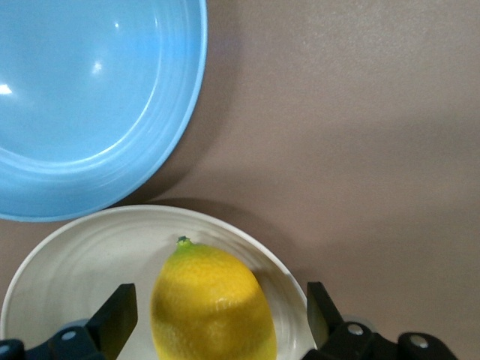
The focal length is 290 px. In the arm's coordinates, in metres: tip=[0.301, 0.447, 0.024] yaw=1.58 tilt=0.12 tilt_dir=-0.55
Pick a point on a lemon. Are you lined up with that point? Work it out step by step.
Lemon: pixel (209, 300)
Where the gripper would land: (222, 286)
Offset right in the image ≈ -0.004 m
Offset up in the image ≈ 0.007 m (measured in the arm's xy plane; from this camera angle, the point appears below the landing spot)
Image right, in the arm's axes = (cos(yaw), sin(yaw)) = (cos(1.58), sin(1.58)) = (-0.009, 1.000)
Image up, in the arm's axes = (-sin(yaw), cos(yaw)) = (-1.000, -0.009)
Move = offset right · image right + offset up · image up = -0.004 · (-0.009, 1.000) + 0.007 · (-1.000, -0.009) = (-0.007, -0.004) m
Goal = tip + move = (0.301, 0.447) + (-0.007, -0.004) = (0.294, 0.443) m
Length of the move = √((-0.007)² + (-0.004)²) = 0.008 m
Lined up (within 0.02 m)? 0.008 < 0.02, so yes
